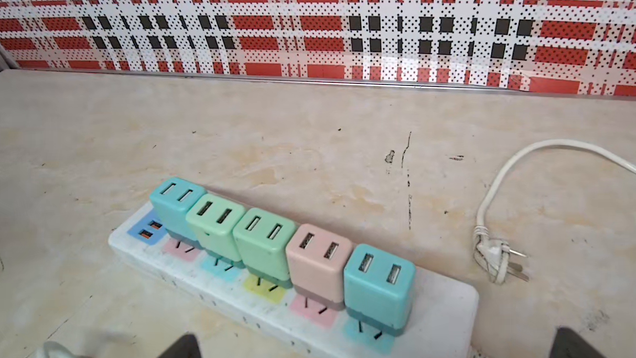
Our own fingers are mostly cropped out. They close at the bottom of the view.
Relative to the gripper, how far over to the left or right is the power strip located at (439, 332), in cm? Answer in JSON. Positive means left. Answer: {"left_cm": -5}
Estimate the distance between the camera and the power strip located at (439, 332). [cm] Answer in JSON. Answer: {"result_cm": 23}
